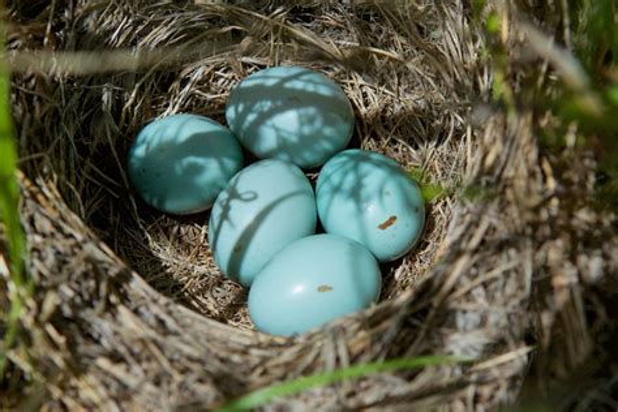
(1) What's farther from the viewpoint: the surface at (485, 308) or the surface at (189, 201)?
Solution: The surface at (189, 201)
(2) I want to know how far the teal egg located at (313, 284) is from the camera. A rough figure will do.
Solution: ~0.17 metres
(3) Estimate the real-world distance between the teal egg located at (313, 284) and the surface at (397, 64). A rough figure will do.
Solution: ~0.05 metres
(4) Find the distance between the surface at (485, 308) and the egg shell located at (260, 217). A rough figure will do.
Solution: ~0.04 metres
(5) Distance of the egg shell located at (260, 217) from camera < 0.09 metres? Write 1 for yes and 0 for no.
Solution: 0
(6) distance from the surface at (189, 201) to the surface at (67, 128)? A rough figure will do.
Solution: ~0.02 metres
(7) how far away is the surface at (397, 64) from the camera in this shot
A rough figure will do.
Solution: ~0.20 metres
